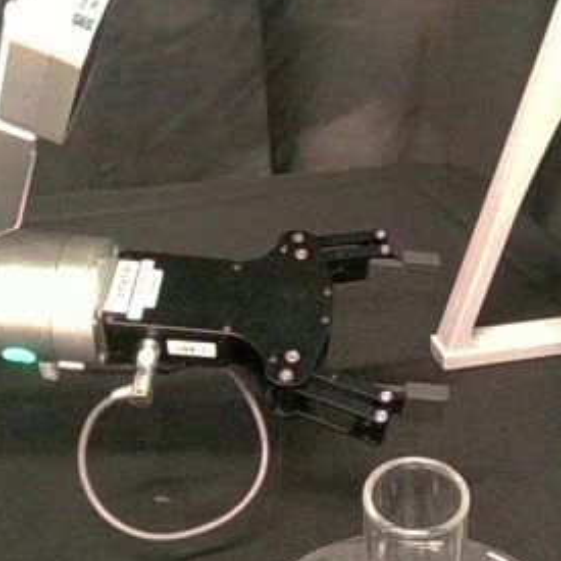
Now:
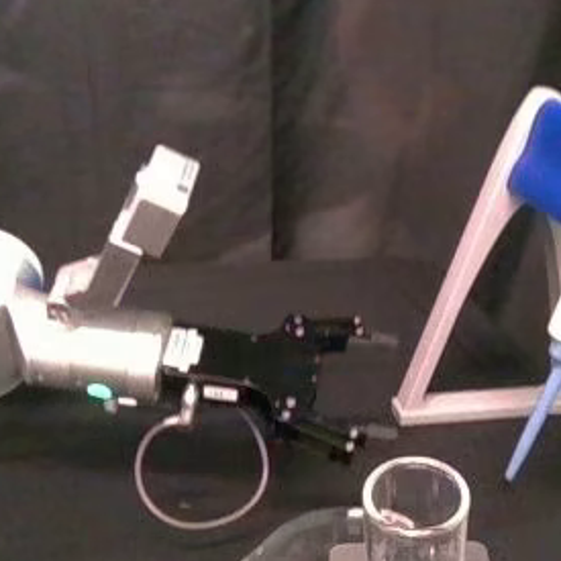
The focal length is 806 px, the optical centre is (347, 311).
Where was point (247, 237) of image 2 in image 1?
[238, 149]
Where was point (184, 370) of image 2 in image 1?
[137, 318]
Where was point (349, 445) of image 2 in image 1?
[380, 413]
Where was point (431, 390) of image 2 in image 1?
[481, 323]
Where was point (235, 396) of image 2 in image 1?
[213, 351]
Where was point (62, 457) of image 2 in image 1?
out of view
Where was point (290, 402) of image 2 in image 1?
[292, 356]
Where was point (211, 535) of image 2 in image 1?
[193, 545]
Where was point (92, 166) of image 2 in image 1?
hidden
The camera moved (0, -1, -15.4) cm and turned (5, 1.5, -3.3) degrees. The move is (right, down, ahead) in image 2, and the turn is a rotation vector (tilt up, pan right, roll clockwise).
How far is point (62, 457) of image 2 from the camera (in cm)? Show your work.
Match in image 1: out of view, so can't triangulate
Depth: about 57.5 cm
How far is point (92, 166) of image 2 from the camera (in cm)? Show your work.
Match in image 1: hidden, so can't triangulate
Depth: about 84.0 cm
